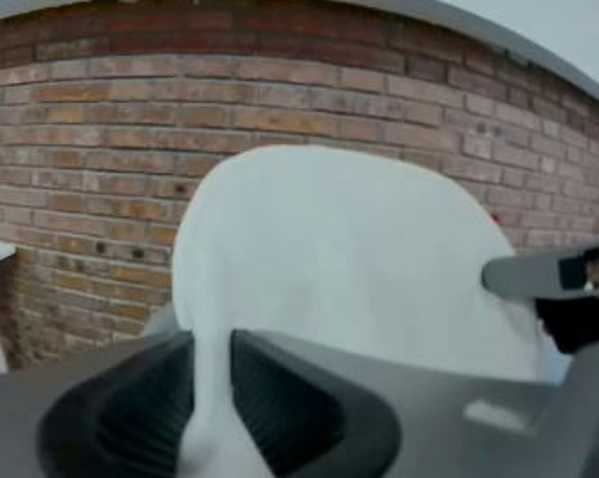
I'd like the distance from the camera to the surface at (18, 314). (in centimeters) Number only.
58.1

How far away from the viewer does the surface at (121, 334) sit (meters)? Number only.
0.670

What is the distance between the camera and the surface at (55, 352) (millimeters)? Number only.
650

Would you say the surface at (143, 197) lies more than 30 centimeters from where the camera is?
Yes.

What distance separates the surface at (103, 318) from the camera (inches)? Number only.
25.3

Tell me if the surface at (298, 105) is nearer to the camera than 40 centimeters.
No.

